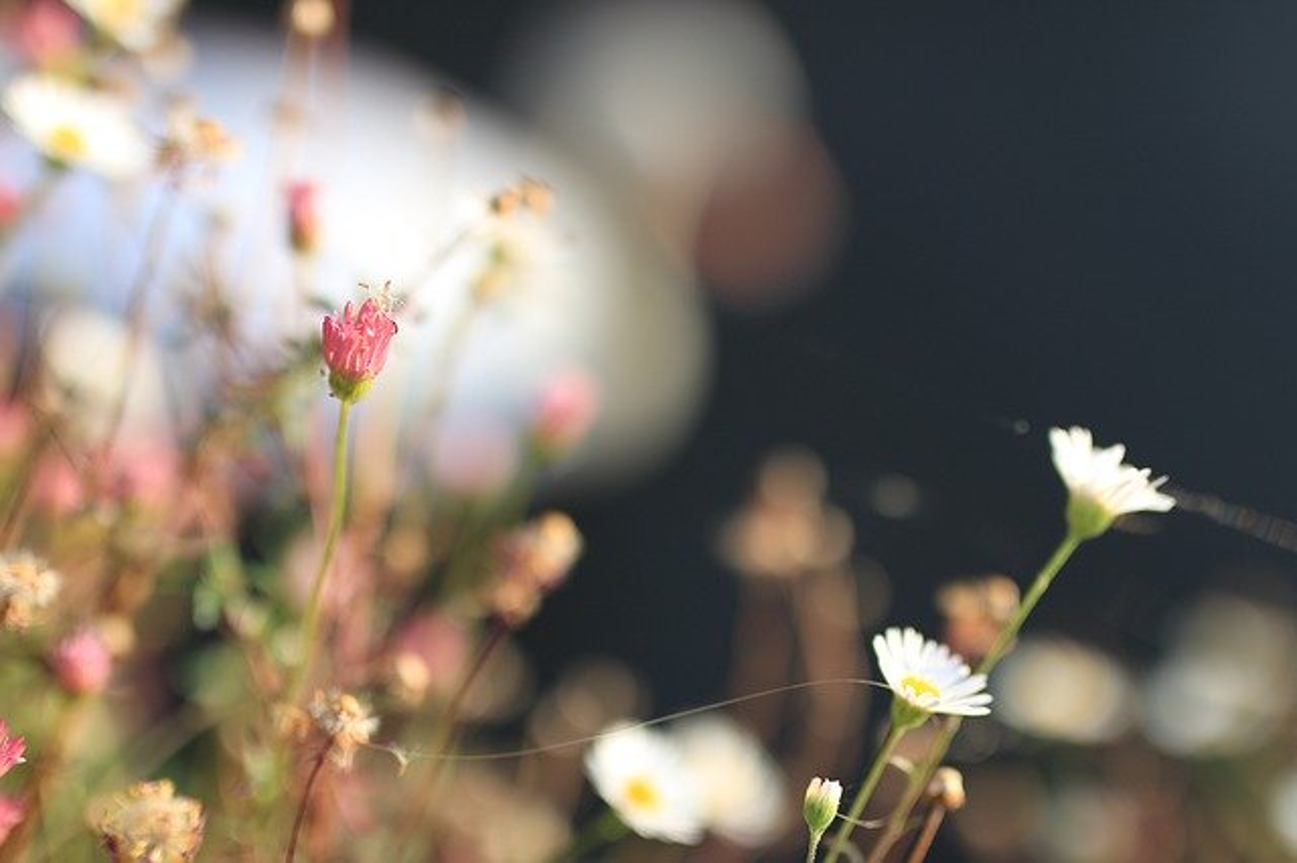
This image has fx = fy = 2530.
Seen from the camera, which is farther off, the pink flower head at (357, 347) or the spot at pixel (225, 414)?
The spot at pixel (225, 414).
Guess how far the thin stem at (329, 550) is from the lens.
366 mm.
Please estimate how far the pink flower head at (357, 347) lies from the spot at pixel (1008, 493).
162 mm.
What's the camera's distance to the spot at pixel (21, 201)?
504 mm.
Guess how far the spot at pixel (274, 598) is from the lens.
491 mm.
